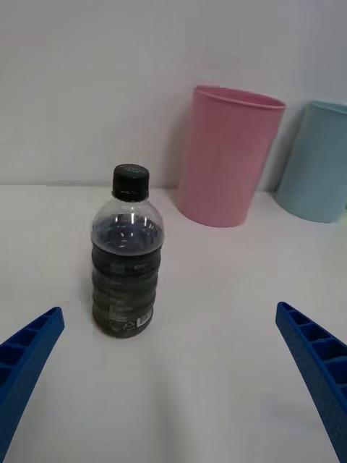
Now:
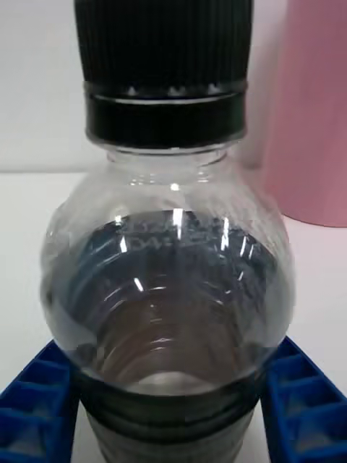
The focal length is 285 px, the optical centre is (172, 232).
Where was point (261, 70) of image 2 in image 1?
[179, 129]
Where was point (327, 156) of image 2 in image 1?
[212, 187]
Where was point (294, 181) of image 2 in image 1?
[196, 199]
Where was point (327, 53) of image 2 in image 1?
[208, 135]
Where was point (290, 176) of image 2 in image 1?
[194, 196]
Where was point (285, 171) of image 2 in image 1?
[191, 193]
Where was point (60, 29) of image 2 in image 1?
[47, 91]
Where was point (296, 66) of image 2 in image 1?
[195, 137]
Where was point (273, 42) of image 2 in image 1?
[186, 113]
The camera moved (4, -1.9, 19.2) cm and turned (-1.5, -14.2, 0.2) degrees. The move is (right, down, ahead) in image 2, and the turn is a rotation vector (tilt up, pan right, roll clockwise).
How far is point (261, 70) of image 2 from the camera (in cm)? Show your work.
Match in image 1: (179, 129)
Lens distortion: small
Corrected for the turn = (179, 129) rotated by (1.5, 14.2, -0.2) degrees = (252, 116)
Parallax in y = 116 - 70 = 46 px
Pixels from centre = 116 - 232 = -116 px
Depth = (focal length × move down - pixels from centre × move ahead) / parallax = (285 × (-1.9) - (-116) × 19.2) / 46 = (-541.5 - (-2227.2)) / 46 = 1685.7 / 46 = 36.6 cm
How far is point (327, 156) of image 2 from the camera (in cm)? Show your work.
Match in image 1: (212, 187)
Lens distortion: small
Corrected for the turn = (212, 187) rotated by (1.5, 14.2, -0.2) degrees = (288, 176)
Parallax in x = 288 - 327 = -39 px
Pixels from centre = 288 - 172 = 116 px
Depth = (focal length × move right - pixels from centre × move ahead) / parallax = (285 × 4 - 116 × 19.2) / (-39) = (1140 - 2227.2) / (-39) = -1087.2 / (-39) = 27.9 cm
